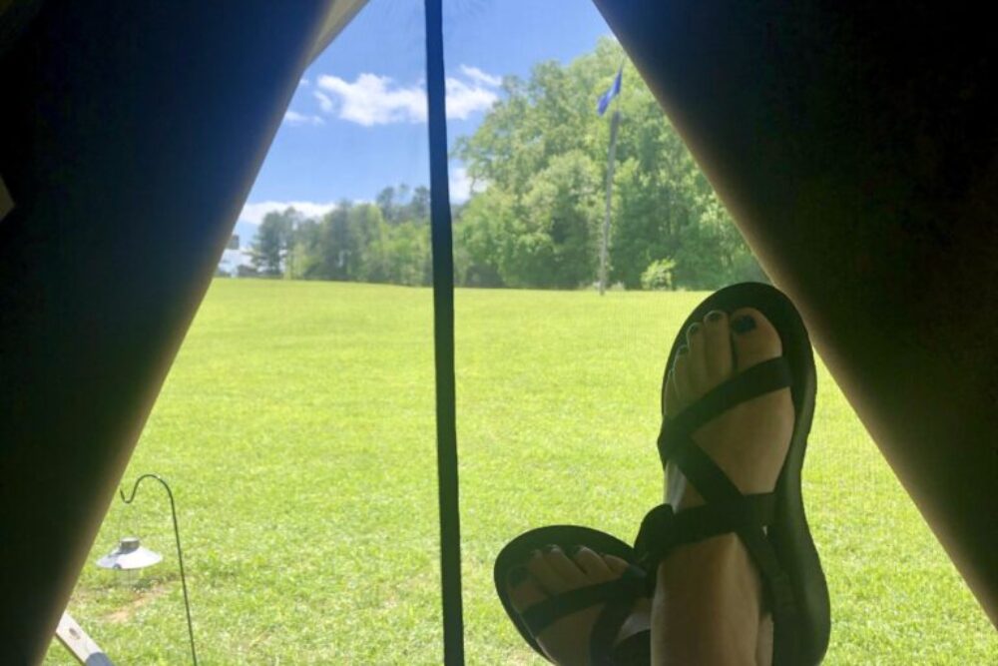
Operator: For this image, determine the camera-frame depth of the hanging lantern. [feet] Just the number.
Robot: 9.0
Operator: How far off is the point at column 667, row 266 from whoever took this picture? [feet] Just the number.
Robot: 7.7
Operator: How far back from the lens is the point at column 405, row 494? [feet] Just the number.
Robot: 10.6
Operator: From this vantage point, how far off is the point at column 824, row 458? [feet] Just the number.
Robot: 8.1
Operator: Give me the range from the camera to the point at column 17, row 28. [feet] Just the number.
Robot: 5.8
